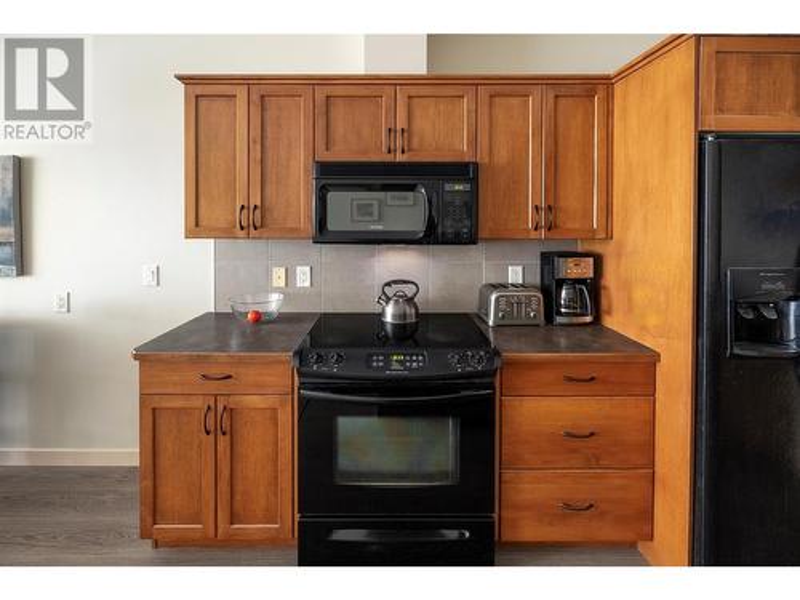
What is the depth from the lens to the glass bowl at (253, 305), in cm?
286.7
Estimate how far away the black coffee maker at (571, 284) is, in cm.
280.5
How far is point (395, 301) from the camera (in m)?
2.480
